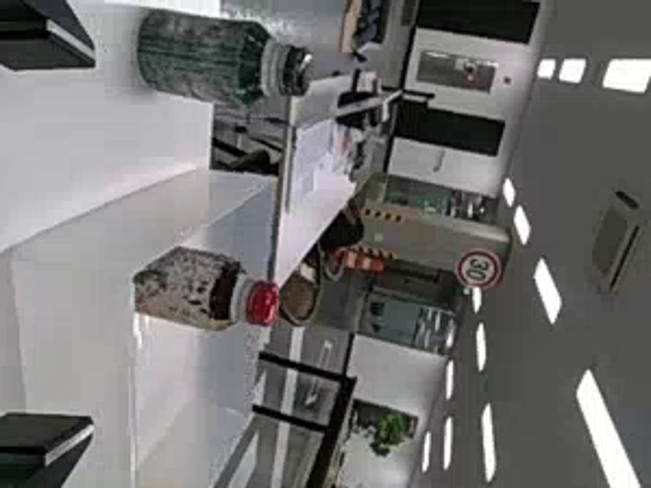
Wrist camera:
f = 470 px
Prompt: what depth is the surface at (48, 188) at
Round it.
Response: 31 cm

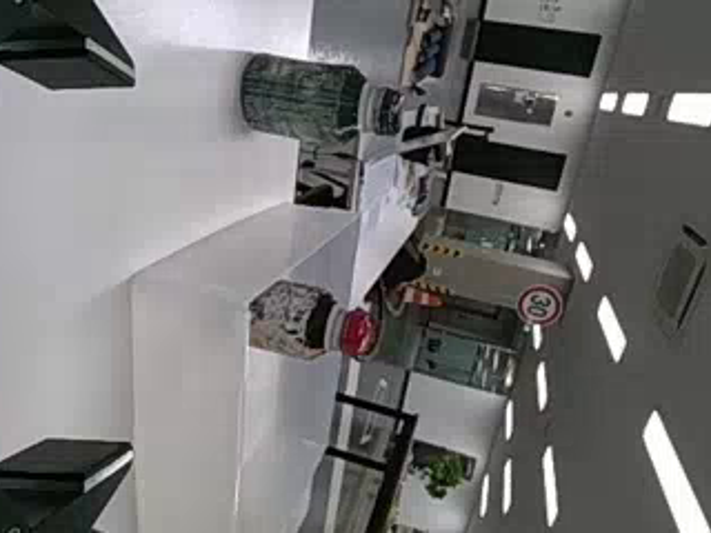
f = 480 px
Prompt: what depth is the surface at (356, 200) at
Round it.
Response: 126 cm

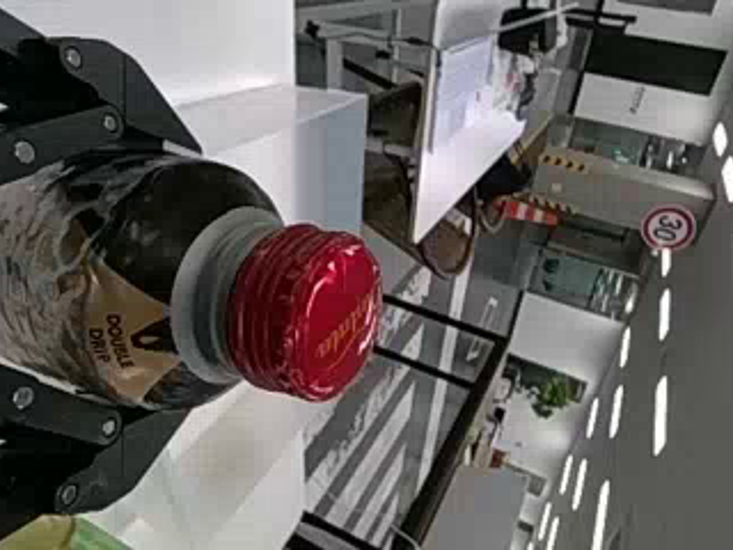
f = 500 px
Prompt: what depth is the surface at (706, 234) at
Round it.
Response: 692 cm

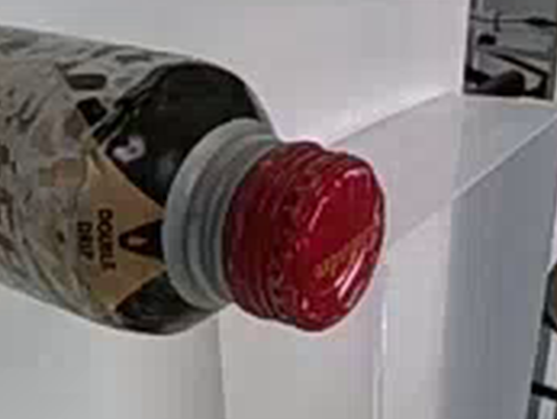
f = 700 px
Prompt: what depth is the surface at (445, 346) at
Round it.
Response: 59 cm

